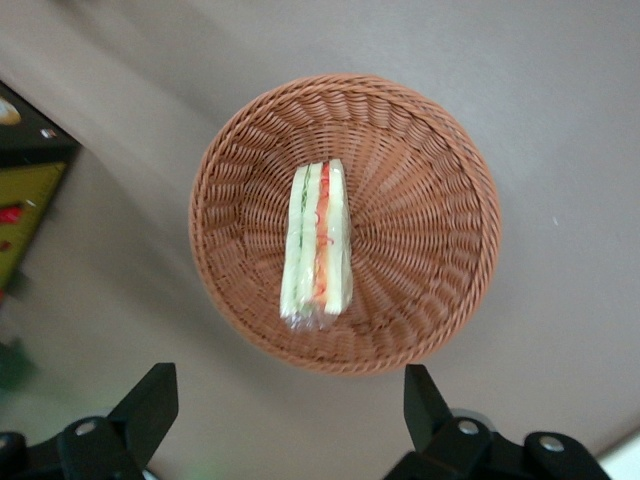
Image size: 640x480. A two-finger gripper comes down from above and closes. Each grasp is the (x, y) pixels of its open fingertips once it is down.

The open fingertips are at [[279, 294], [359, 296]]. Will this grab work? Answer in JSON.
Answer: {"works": true}

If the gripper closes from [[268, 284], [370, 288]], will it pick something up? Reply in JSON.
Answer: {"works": true}

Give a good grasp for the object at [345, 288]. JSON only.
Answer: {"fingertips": [[274, 257], [358, 258]]}

